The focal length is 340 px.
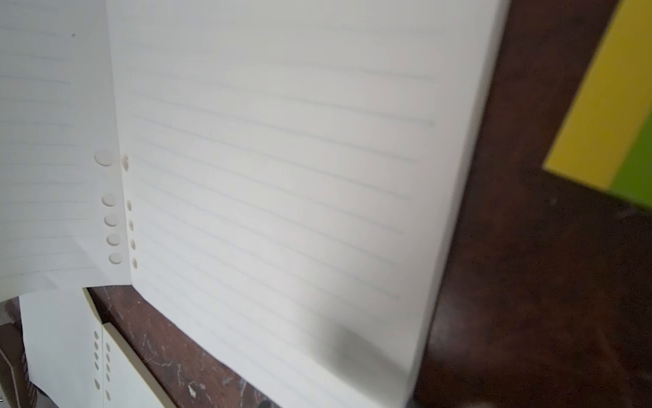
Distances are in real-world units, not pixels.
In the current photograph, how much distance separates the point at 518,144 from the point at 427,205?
2.1 centimetres

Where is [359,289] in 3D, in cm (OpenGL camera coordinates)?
(0.9, -2.2, -9.2)

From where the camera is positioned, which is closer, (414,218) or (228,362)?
(414,218)

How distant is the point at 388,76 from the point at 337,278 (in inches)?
2.01

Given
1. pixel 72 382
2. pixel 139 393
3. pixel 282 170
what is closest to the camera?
pixel 282 170

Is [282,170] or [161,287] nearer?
[282,170]

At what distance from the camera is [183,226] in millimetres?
141

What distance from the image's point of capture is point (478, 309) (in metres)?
0.076

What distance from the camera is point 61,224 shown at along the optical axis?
0.160 metres

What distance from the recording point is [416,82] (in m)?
0.072

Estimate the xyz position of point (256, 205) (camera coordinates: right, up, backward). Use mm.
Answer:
(-22, -1, -109)

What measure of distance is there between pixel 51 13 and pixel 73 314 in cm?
19.5

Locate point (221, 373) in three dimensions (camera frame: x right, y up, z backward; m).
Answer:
(-0.046, -0.071, -0.150)

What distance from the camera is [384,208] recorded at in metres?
0.083

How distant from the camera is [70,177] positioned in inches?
6.19

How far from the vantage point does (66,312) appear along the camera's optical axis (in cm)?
25.6

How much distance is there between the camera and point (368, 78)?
0.078m

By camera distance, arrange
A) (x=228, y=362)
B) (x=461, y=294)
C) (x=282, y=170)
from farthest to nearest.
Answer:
1. (x=228, y=362)
2. (x=282, y=170)
3. (x=461, y=294)

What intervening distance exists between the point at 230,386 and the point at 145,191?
0.088m

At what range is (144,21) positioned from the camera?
12.8 centimetres

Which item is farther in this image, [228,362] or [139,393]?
[139,393]

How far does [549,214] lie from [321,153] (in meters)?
0.054

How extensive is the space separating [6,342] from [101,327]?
10.87 inches
